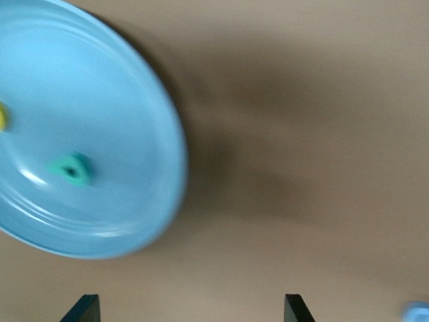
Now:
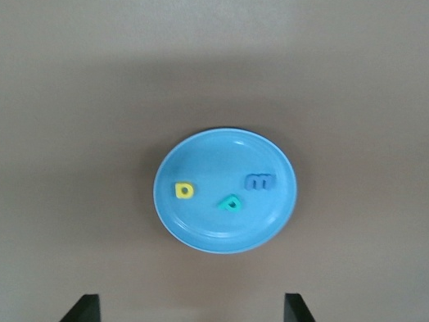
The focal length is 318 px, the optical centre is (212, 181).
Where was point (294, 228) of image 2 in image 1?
[179, 248]
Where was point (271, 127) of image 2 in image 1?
[164, 40]
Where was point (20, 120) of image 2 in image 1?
out of view
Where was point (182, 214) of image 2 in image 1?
out of view
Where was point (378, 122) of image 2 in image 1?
[383, 105]
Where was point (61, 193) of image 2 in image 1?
out of view
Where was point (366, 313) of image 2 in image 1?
out of view
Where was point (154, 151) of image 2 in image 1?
out of view
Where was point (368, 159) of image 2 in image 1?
[339, 173]
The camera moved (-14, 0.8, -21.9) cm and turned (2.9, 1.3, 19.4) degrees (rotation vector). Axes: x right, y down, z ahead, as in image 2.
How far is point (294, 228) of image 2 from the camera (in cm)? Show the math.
In image 1: (179, 248)
Lens distortion: small
With the camera's turn undone = (179, 248) rotated by (-2.9, -1.3, -19.4) degrees = (199, 273)
Shift in x = 199 - 294 = -95 px
Pixels from centre = 199 - 212 = -13 px
Depth = (focal length · move right - pixels from centre · move ahead) / shift = (318 · (-14) - (-13) · (-21.9)) / (-95) = (-4452 - 284.7) / (-95) = -4736.7 / (-95) = 49.9 cm
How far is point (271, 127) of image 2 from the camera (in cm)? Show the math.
In image 1: (164, 40)
Lens distortion: small
With the camera's turn undone = (164, 40) rotated by (-2.9, -1.3, -19.4) degrees = (117, 82)
Shift in x = 117 - 271 = -154 px
Pixels from centre = 117 - 212 = -95 px
Depth = (focal length · move right - pixels from centre · move ahead) / shift = (318 · (-14) - (-95) · (-21.9)) / (-154) = (-4452 - 2080.5) / (-154) = -6532.5 / (-154) = 42.4 cm
